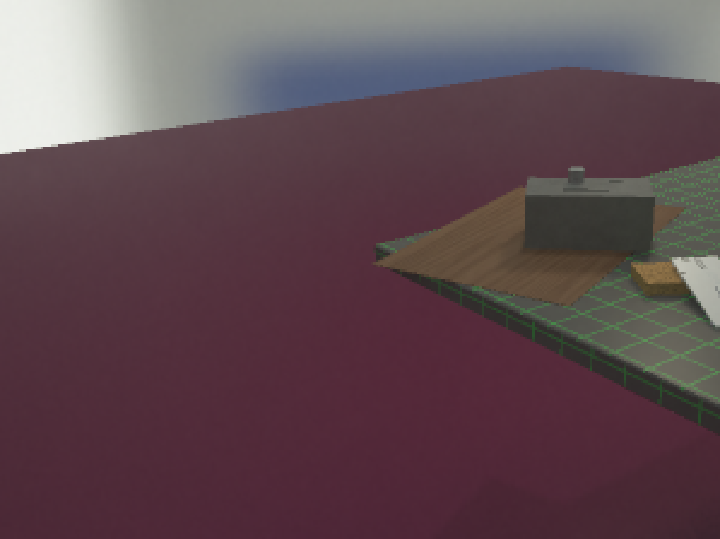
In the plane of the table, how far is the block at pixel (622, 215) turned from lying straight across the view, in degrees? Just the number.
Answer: 13
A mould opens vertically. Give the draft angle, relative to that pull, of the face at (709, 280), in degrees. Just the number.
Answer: 81
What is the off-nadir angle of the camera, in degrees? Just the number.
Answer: 69
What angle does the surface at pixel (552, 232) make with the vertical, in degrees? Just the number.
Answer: 0
